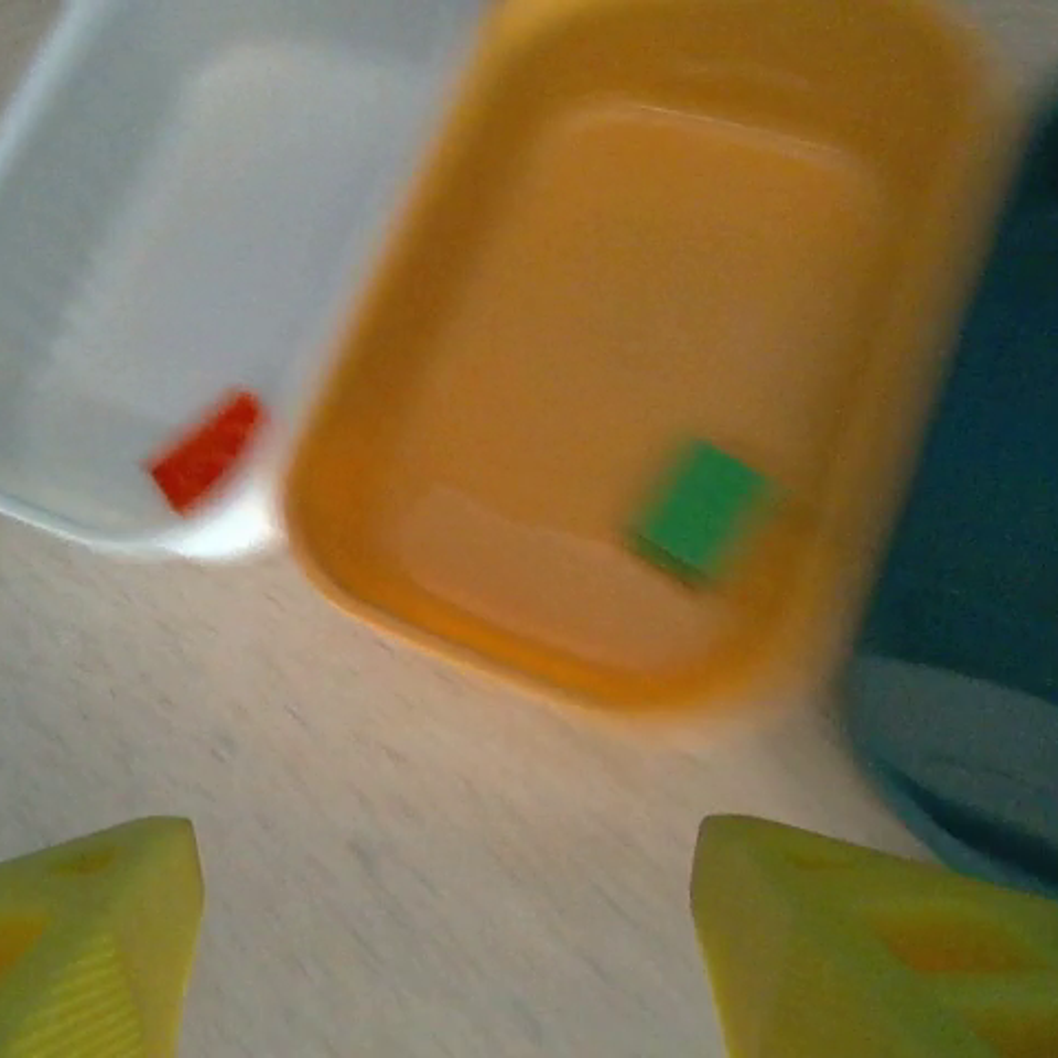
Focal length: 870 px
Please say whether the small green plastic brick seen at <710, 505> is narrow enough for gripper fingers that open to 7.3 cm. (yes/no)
Yes.
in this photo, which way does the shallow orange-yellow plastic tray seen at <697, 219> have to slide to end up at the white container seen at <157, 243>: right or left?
left
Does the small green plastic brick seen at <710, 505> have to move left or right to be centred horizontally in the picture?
left
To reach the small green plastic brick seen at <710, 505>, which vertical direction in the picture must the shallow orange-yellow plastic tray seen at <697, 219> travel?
down
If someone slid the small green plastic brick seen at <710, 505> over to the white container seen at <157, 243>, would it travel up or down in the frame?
up
